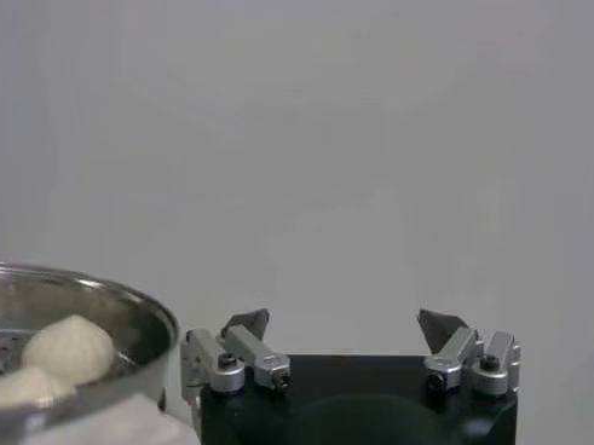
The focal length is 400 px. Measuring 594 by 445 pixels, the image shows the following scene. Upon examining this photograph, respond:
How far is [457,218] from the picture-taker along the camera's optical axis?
45.4 centimetres

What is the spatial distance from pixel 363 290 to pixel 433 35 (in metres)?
0.330

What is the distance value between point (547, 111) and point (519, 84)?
0.045 m

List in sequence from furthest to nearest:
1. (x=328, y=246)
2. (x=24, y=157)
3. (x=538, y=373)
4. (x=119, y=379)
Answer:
(x=24, y=157), (x=328, y=246), (x=538, y=373), (x=119, y=379)

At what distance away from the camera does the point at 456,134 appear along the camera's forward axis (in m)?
0.459

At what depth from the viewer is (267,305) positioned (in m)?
0.561

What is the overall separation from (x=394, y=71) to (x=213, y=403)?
1.531 feet

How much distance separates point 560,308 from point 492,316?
7.0 cm

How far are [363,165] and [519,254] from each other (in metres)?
0.214

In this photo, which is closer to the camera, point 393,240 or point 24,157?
point 393,240

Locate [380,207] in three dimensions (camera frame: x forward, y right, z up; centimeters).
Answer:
(49.5, 10.6, 1.9)

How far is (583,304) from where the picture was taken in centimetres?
39.9

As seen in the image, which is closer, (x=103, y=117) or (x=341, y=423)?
(x=341, y=423)

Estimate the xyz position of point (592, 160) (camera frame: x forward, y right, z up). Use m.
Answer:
(0.398, 0.316, 0.067)

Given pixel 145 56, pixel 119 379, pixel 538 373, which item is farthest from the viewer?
pixel 145 56

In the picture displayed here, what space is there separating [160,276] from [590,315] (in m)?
0.589

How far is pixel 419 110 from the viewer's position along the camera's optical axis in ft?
1.574

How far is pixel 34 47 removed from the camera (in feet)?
2.757

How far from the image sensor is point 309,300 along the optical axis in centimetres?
53.3

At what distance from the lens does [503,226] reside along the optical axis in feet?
1.422

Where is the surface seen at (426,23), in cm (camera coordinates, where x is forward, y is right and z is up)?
(48.3, 16.3, 24.9)

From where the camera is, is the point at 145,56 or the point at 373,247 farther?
the point at 145,56

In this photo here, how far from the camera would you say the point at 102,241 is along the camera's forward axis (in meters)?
0.719
